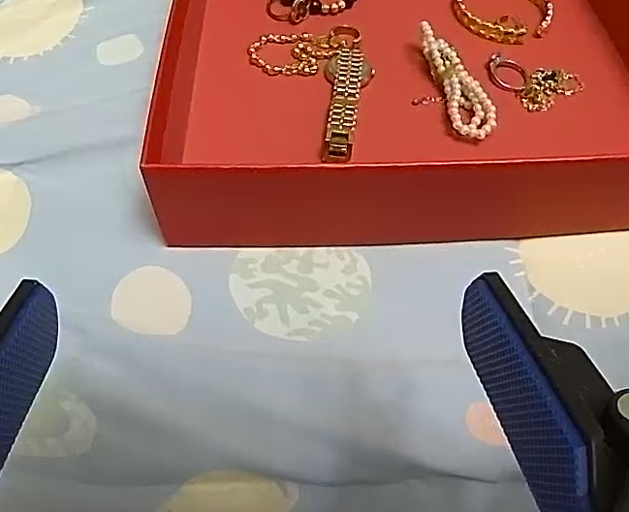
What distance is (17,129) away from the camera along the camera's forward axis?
0.252 metres

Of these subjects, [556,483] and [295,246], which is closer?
[556,483]

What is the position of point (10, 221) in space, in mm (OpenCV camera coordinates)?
(-125, -10, 226)

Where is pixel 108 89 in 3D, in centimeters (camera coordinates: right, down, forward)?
(-9.9, -7.8, 26.8)

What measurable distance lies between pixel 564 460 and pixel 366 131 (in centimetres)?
20.4

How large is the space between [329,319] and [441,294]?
0.043 m

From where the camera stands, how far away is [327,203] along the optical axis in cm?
20.5

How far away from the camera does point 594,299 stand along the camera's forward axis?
0.724 ft

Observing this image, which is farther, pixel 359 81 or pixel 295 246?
pixel 359 81

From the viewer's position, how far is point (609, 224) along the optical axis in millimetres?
231

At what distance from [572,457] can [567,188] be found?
15.2cm

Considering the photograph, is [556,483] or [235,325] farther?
[235,325]

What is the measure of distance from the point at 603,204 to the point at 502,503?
117mm

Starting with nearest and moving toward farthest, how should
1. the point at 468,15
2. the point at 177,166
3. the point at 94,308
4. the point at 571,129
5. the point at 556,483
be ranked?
the point at 556,483
the point at 177,166
the point at 94,308
the point at 571,129
the point at 468,15

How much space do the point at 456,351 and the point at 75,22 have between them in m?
0.255

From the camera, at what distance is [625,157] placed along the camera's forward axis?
0.629 ft

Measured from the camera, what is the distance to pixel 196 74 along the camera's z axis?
0.278m

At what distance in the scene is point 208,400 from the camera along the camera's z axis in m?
0.193

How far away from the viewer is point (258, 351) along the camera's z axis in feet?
0.677

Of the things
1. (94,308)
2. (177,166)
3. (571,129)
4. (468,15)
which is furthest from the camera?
(468,15)

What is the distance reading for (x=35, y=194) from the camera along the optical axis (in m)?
0.234

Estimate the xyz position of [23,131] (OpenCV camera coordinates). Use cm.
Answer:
(-13.5, -5.4, 25.1)

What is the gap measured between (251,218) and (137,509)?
10.7 centimetres
